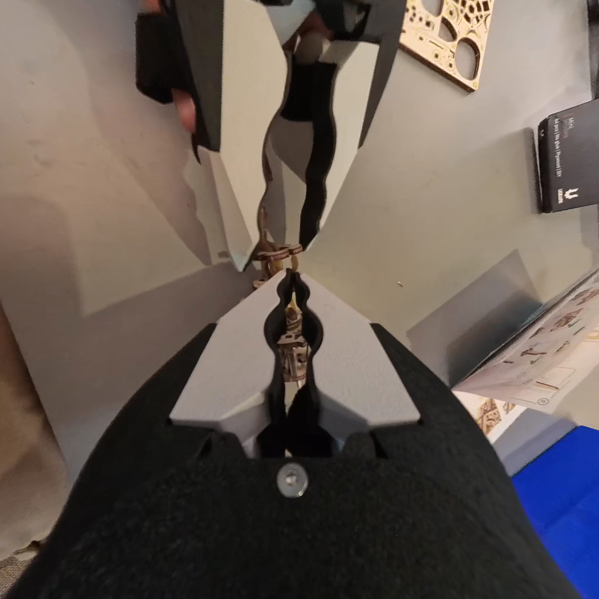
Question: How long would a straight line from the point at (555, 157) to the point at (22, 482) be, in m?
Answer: 0.532 m

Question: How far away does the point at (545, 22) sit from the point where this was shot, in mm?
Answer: 276 mm

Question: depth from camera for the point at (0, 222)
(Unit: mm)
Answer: 139 mm

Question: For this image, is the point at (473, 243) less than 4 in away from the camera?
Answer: No

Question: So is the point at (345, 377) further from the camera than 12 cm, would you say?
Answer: No

